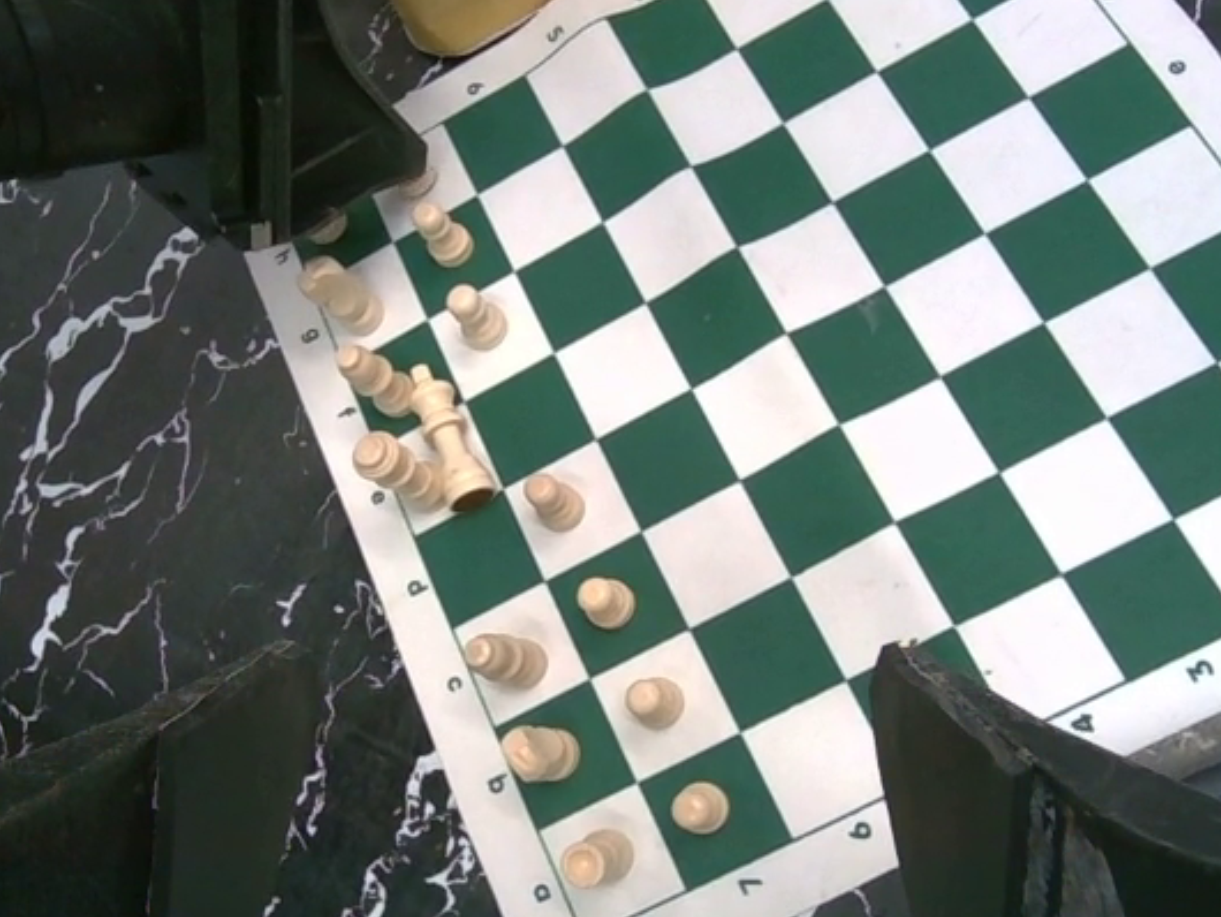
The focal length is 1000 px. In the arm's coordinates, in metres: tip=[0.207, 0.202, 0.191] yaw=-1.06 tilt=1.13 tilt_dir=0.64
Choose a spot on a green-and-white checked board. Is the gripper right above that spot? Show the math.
Green-and-white checked board: at (973, 367)
Going straight down, the gripper lands at: (748, 731)
Gap right in the picture ≈ 0.077 m
Gap up in the picture ≈ 0.114 m
Picture right, in the arm's axes = (cos(yaw), sin(yaw)) = (cos(-1.06), sin(-1.06)) = (0.489, -0.872)
Picture up, in the arm's axes = (-sin(yaw), cos(yaw)) = (0.872, 0.489)
Move = gap right × picture right + gap up × picture up = 0.077 × (0.489, -0.872) + 0.114 × (0.872, 0.489) = (0.137, -0.011) m
New position = tip + move = (0.207, 0.202) + (0.137, -0.011) = (0.344, 0.191) m
Length of the move = √(0.137² + (-0.011)²) = 0.137 m
Lined up (within 0.02 m)? 0.137 ≥ 0.02, so no
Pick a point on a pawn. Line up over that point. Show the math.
Pawn: at (471, 309)
Going straight down, the gripper lands at: (748, 731)
Gap right in the picture ≈ -0.087 m
Gap up in the picture ≈ 0.142 m
Picture right, in the arm's axes = (cos(yaw), sin(yaw)) = (cos(-1.06), sin(-1.06)) = (0.489, -0.872)
Picture up, in the arm's axes = (-sin(yaw), cos(yaw)) = (0.872, 0.489)
Move = gap right × picture right + gap up × picture up = -0.087 × (0.489, -0.872) + 0.142 × (0.872, 0.489) = (0.081, 0.145) m
New position = tip + move = (0.207, 0.202) + (0.081, 0.145) = (0.288, 0.347) m
Length of the move = √(0.081² + 0.145²) = 0.166 m
Lined up before moving (within 0.02 m)? 0.166 ≥ 0.02, so no
